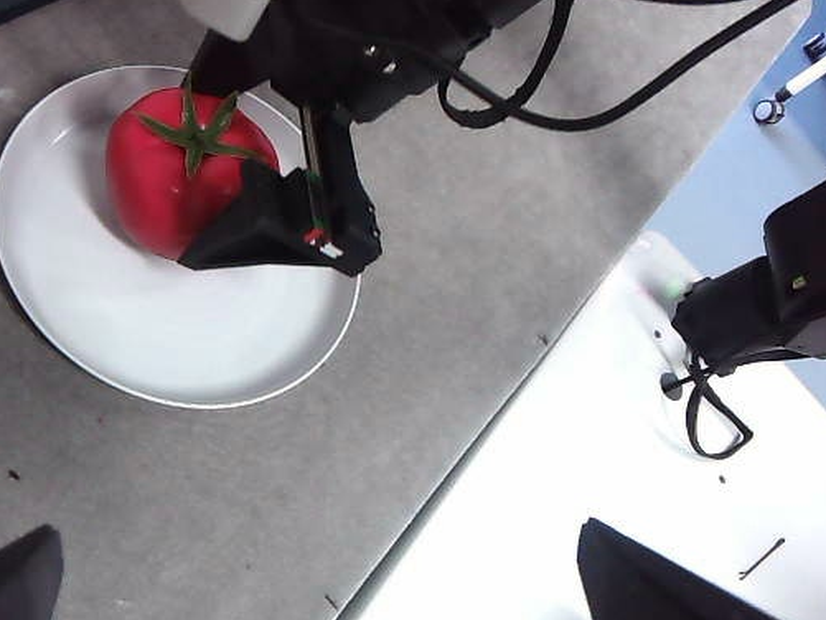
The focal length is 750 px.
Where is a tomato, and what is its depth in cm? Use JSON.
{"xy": [180, 145], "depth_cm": 33.4}
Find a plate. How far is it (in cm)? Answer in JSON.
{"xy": [183, 337], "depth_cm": 37.4}
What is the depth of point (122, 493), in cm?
34.3
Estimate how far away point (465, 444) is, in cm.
43.0
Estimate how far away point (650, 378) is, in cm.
50.9
